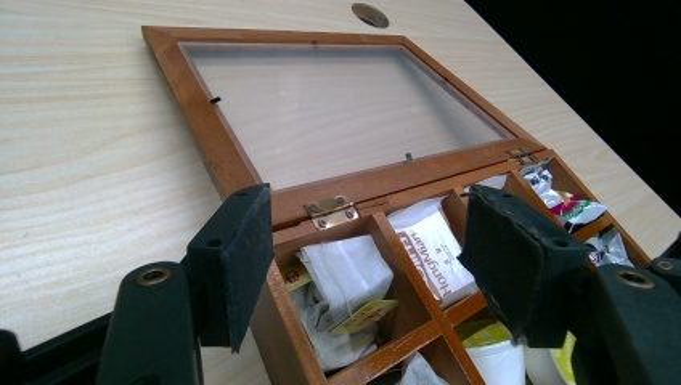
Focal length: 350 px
Is it the point at [485, 164] or the point at [545, 260] that's closer to the camera?
Answer: point at [545, 260]
Which is farther away in this picture, the point at [381, 313] or the point at [92, 92]?
Answer: point at [92, 92]
Find the depth of the point at [57, 307]. [meters]
Answer: 0.148
Tell me the distance between the point at [381, 313] and the point at [60, 307]. [meters]
Answer: 0.142
Pick the farther one: the point at [60, 307] or the point at [188, 125].
Answer: point at [188, 125]
How far is it from the point at [92, 92] over to the point at [57, 307], in meters?
Answer: 0.134
